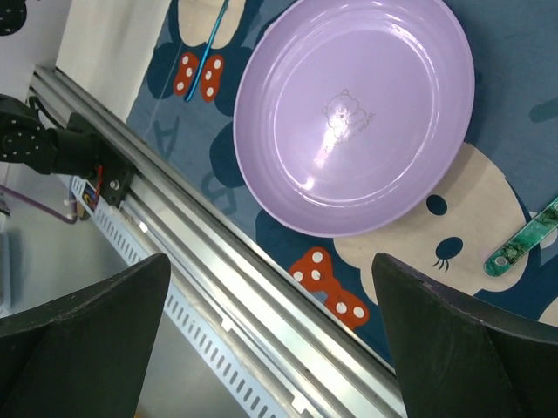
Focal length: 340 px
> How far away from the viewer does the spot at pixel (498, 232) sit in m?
0.222 m
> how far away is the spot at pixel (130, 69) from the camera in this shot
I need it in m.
0.470 m
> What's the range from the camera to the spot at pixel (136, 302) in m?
0.112 m
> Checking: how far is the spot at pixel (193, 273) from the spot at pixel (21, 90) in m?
0.584 m
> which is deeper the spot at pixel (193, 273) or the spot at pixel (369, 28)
the spot at pixel (193, 273)
